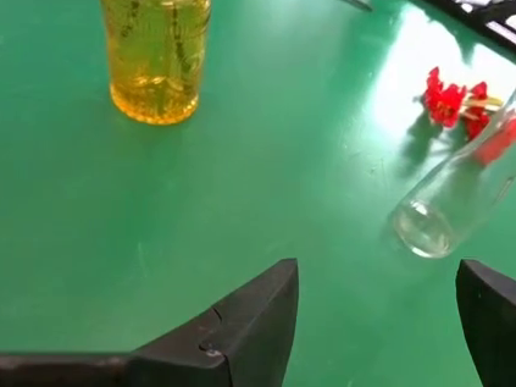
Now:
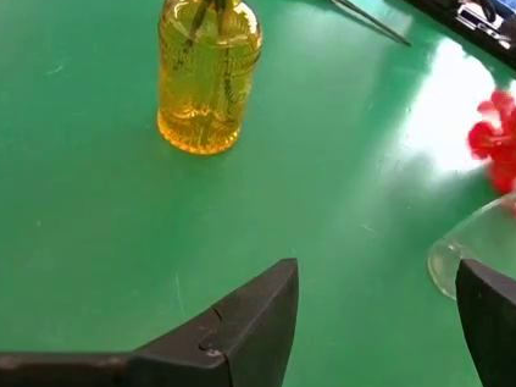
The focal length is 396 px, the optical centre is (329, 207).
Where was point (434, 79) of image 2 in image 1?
[399, 45]
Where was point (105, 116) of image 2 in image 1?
[55, 90]
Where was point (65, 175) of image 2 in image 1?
[15, 150]
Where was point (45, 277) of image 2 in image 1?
[0, 253]
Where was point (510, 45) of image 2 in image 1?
[472, 8]
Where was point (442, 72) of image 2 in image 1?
[406, 38]
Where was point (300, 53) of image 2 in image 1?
[259, 21]
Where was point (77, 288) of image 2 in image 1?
[35, 262]
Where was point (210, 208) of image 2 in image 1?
[171, 178]
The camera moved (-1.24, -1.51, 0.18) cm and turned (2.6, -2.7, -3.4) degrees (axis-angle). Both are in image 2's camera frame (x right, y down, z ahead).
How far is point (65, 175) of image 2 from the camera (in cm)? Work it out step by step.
In image 1: (15, 150)
Lens distortion: small
Corrected for the turn = (15, 150) rotated by (-2.6, 2.7, 3.4) degrees = (49, 153)
Shift in y = 153 - 175 = -22 px
Pixels from centre = 153 - 207 = -54 px
Depth = (focal length * move down - pixels from centre * move ahead) / shift = (396 * (-1.51) - (-54) * 0.18) / (-22) = (-597.96 - (-9.72)) / (-22) = -588.24 / (-22) = 26.7 cm
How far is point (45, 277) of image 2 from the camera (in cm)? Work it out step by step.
In image 1: (0, 253)
Lens distortion: small
Corrected for the turn = (0, 253) rotated by (-2.6, 2.7, 3.4) degrees = (26, 251)
Shift in y = 251 - 277 = -26 px
Pixels from centre = 251 - 207 = 44 px
Depth = (focal length * move down - pixels from centre * move ahead) / shift = (396 * (-1.51) - 44 * 0.18) / (-26) = (-597.96 - 7.92) / (-26) = -605.88 / (-26) = 23.3 cm
